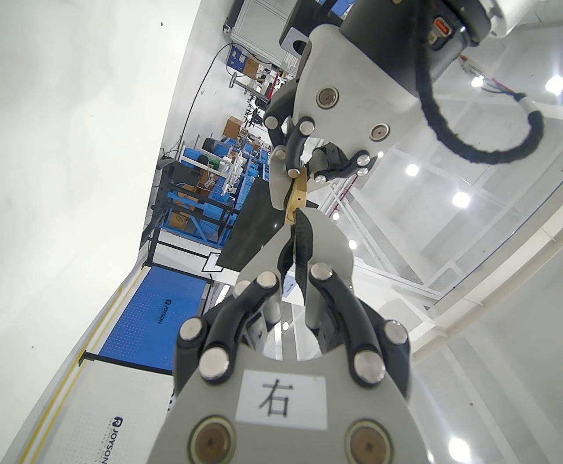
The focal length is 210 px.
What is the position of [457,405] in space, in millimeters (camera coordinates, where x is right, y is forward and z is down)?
(3044, 3512, 3308)

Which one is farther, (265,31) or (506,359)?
(506,359)

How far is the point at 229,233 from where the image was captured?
7.890 ft

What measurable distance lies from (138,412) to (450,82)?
7703 mm

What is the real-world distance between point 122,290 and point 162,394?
143.9cm

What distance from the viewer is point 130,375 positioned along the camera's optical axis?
226.2 centimetres

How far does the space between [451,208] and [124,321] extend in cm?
577.5

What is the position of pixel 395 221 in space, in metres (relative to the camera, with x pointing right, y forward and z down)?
(2.624, 5.152, -0.028)

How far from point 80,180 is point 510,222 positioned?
4848 millimetres

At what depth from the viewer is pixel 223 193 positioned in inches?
100.66

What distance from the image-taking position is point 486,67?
360.7 cm

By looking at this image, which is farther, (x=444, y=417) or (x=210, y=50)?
(x=444, y=417)

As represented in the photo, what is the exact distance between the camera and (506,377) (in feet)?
9.59

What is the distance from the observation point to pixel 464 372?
11.345ft

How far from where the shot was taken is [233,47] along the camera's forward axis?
2881mm

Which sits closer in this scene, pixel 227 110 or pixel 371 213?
pixel 227 110

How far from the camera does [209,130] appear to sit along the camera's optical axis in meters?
3.73
